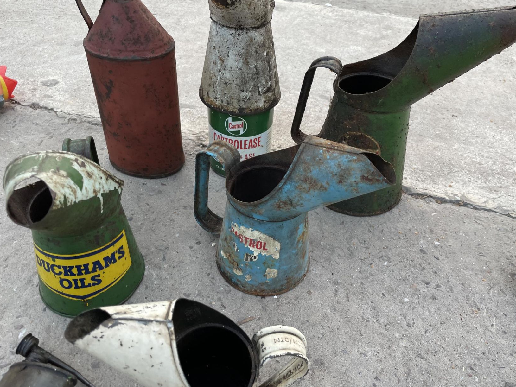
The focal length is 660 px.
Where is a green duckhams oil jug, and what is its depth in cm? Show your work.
Pixel: (74, 230)
Edge pixels: (37, 153), (111, 305)
Apparent size = √((111 − 37)² + (305 − 153)²) = 169 px
True size ≈ 16.9 cm
Distance from the camera = focal length × true size / apparent size = 660 × 16.9 / 169 = 66.0 cm
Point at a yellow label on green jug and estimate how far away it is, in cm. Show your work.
Pixel: (84, 269)
Edge pixels: (41, 278), (129, 260)
Apparent size = √((129 − 41)² + (278 − 260)²) = 90 px
True size ≈ 9.3 cm
Distance from the camera = focal length × true size / apparent size = 660 × 9.3 / 90 = 68.2 cm
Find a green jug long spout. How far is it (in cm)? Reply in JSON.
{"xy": [406, 85], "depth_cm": 73.2}
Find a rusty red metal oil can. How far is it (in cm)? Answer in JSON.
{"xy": [133, 77], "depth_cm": 80.2}
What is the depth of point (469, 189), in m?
0.896
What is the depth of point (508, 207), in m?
0.864
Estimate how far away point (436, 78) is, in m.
0.720
